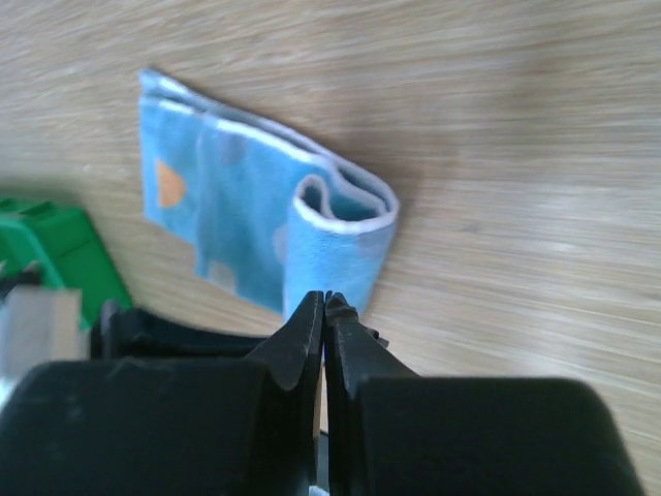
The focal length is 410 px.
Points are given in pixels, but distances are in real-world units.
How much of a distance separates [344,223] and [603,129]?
0.368ft

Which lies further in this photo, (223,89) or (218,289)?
(218,289)

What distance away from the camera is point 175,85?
0.264 metres

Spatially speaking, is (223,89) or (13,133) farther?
(13,133)

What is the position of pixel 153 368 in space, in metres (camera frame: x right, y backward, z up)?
(-0.015, -0.034, -0.010)

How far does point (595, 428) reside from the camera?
0.101ft

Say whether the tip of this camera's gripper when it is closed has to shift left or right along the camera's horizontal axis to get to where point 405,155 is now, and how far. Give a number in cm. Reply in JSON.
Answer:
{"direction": "right", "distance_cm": 3.9}

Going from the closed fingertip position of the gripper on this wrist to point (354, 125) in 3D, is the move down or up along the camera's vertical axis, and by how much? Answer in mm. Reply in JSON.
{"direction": "up", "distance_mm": 81}

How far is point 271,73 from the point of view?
0.222 metres

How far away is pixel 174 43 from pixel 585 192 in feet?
0.799

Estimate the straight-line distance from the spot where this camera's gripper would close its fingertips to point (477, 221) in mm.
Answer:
95

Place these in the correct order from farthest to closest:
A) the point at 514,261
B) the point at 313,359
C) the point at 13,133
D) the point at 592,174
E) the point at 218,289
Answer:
1. the point at 13,133
2. the point at 218,289
3. the point at 514,261
4. the point at 592,174
5. the point at 313,359

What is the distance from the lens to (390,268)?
0.245 meters

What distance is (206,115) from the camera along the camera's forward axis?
0.256m

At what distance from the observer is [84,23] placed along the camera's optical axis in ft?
0.943

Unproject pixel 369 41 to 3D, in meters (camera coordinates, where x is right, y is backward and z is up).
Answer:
(0.017, -0.183, 0.094)

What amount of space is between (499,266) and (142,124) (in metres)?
0.266

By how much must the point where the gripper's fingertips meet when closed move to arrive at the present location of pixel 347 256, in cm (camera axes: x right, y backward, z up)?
(1.1, -5.8, 1.3)

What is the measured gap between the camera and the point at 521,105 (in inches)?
6.40

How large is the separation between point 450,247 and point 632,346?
0.310 feet

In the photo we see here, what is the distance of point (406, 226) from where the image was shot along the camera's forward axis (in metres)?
0.223

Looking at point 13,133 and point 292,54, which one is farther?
point 13,133

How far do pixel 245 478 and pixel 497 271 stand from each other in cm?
19.5

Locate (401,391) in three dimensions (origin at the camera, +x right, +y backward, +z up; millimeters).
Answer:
(6, -32, -12)

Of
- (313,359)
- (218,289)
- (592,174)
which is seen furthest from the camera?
(218,289)

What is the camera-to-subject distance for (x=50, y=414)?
0.031m
